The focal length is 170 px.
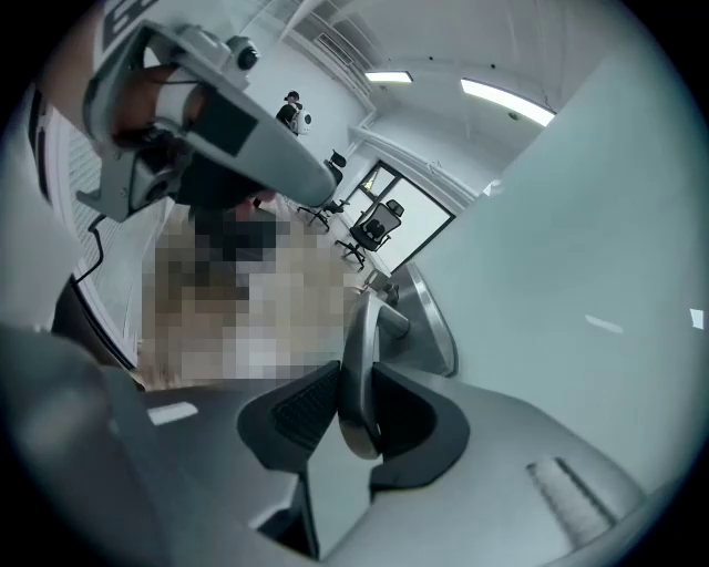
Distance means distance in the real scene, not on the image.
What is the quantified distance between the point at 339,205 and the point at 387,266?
1477 mm

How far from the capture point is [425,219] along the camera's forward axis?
113.49 inches

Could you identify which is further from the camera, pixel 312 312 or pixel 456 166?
pixel 456 166

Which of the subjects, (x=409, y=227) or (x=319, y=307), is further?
(x=409, y=227)

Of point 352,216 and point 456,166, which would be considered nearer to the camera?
point 456,166

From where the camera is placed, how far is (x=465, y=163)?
2.185 meters

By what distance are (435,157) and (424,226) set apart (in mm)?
1313

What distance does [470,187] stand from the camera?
84.92 inches

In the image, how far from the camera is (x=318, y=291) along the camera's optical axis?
1.699 meters

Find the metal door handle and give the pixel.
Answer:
(357, 337)

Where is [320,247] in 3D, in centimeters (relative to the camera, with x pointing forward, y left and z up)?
(228.8, 50.3, 45.7)

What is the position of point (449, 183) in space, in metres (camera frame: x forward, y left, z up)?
(2.308, -1.515, 1.586)

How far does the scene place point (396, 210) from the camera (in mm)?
2593

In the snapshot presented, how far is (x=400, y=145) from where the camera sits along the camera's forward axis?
2.717 metres

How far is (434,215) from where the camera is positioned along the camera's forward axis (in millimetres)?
2790

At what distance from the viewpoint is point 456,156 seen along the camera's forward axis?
226.2cm

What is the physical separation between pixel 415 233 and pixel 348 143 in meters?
2.927

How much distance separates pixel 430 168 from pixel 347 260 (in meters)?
2.151
